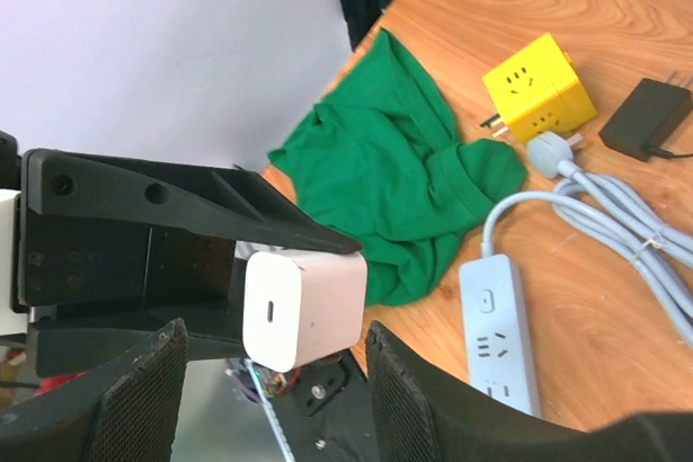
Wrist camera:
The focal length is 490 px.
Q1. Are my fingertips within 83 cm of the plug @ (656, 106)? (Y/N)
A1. Y

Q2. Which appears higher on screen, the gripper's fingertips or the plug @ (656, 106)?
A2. the plug @ (656, 106)

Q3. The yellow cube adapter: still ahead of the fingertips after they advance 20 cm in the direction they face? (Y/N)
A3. Y

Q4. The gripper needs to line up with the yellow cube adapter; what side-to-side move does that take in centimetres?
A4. 19.3 cm right

